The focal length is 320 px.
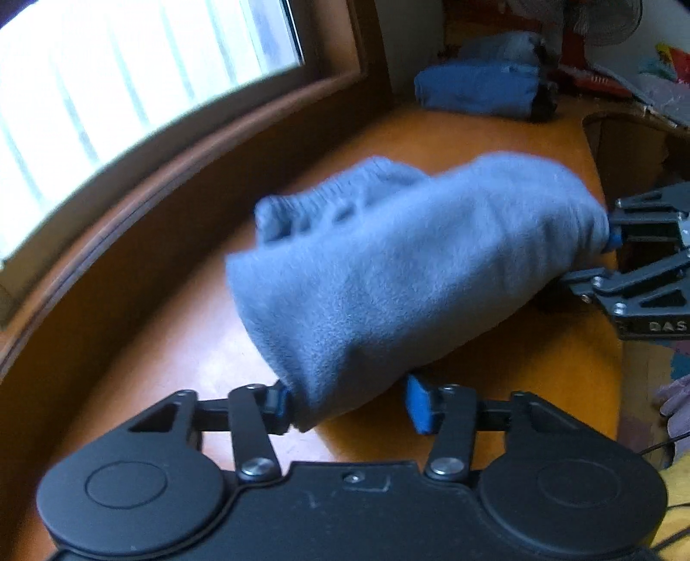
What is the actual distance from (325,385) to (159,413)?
0.063 meters

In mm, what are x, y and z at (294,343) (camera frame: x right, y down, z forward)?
(-22, 19, 122)

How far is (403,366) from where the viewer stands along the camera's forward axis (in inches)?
5.44

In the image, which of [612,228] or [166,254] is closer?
[612,228]

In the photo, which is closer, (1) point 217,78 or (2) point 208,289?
(2) point 208,289

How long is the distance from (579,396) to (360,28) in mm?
686

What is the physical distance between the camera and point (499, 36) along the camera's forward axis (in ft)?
1.870

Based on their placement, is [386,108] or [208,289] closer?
[208,289]

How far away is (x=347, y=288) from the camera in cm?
13.1

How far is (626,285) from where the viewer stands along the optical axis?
0.427 ft

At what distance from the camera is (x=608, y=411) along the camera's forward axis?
5.74 inches

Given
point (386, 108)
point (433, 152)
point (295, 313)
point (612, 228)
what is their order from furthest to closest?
point (386, 108) > point (433, 152) > point (612, 228) > point (295, 313)

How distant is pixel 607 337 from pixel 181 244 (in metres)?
0.406

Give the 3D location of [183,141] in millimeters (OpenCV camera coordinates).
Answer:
(-238, -215, 379)

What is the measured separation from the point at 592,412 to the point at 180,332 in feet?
1.029

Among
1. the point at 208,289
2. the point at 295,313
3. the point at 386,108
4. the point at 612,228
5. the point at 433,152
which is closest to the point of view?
the point at 295,313

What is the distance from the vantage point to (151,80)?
0.336 meters

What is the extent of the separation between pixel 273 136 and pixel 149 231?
0.215m

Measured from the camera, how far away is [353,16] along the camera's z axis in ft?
1.513

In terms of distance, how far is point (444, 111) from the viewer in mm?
543

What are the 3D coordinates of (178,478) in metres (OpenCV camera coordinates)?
(-0.035, 0.037, 0.051)

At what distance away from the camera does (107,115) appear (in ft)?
0.979

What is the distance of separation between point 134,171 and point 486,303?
0.422 metres
